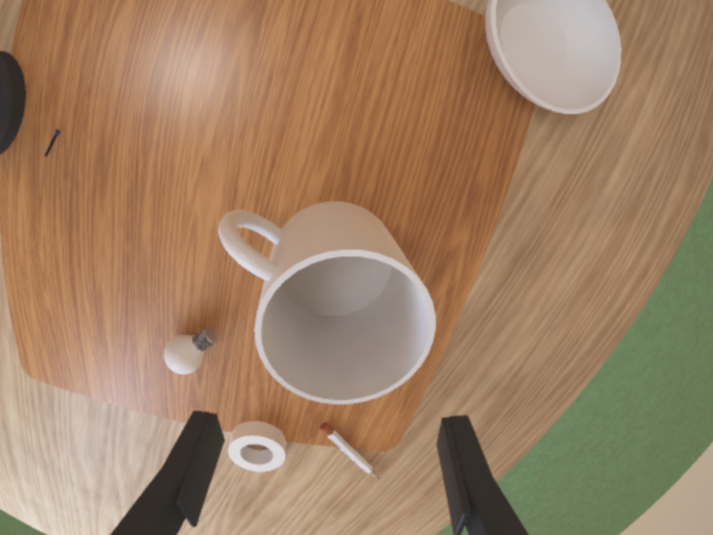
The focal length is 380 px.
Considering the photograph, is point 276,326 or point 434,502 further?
point 434,502

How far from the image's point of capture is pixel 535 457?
67.96 inches

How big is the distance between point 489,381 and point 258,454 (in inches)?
9.36

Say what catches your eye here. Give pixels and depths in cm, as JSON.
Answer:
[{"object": "bulb", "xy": [187, 351], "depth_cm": 25.9}, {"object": "bowl", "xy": [554, 38], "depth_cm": 22.1}, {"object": "mug", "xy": [335, 302], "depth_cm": 28.2}, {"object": "bolt", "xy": [52, 141], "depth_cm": 20.6}, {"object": "pencil", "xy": [348, 449], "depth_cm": 34.0}]

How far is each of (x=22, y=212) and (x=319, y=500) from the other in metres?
0.42

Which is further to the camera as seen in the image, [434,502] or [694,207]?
[434,502]

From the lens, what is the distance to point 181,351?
0.26 metres

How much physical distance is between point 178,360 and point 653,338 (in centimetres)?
210.7

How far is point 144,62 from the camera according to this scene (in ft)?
0.66

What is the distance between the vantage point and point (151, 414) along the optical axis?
0.31 meters

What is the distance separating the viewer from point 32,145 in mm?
206

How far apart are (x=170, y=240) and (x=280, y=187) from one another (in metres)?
0.09

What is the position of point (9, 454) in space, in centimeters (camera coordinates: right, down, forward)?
(-47.9, 25.3, 32.2)

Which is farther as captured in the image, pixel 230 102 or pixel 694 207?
pixel 694 207

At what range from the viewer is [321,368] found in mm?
223

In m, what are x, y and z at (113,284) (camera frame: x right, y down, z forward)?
(-0.191, 0.012, 0.257)

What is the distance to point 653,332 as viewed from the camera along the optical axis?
1504 millimetres

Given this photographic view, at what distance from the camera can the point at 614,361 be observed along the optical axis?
5.010 feet
